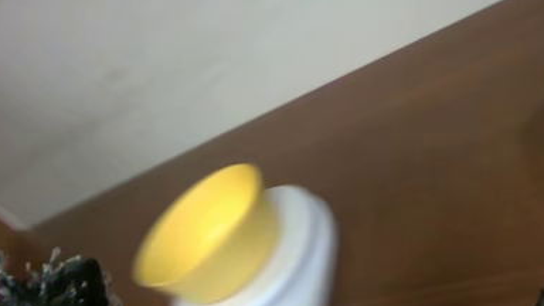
camera depth of the yellow scoop:
32.0 centimetres
the yellow scoop_width:
9.7 centimetres
